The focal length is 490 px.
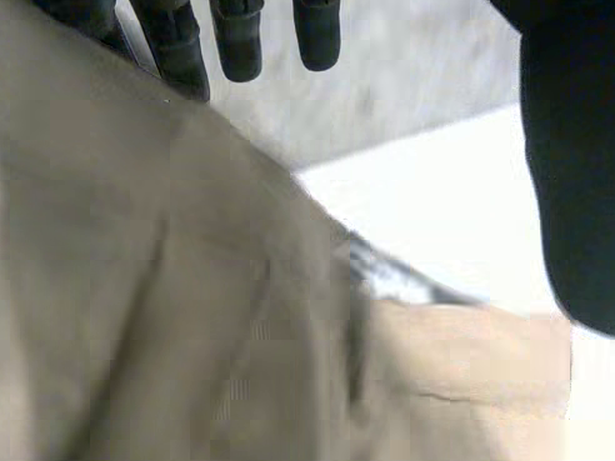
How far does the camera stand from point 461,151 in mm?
663

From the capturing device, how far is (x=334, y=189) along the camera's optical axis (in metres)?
0.616

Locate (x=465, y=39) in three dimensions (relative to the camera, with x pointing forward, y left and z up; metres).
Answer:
(0.727, -0.236, 0.285)

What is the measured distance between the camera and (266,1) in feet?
2.003

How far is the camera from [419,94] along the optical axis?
2.374 feet

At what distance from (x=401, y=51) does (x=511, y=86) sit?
0.216 meters

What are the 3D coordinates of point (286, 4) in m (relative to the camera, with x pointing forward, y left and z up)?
(0.619, 0.025, 0.282)

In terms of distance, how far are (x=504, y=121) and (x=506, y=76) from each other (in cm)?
9.0

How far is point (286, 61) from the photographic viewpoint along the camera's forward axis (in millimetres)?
639

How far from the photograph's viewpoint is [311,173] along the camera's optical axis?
2.210 feet

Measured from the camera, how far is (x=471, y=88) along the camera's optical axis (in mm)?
754

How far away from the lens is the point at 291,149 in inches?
26.51

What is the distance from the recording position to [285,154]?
0.672 meters

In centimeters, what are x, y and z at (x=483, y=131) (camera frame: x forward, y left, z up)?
(70.8, -25.7, 14.4)
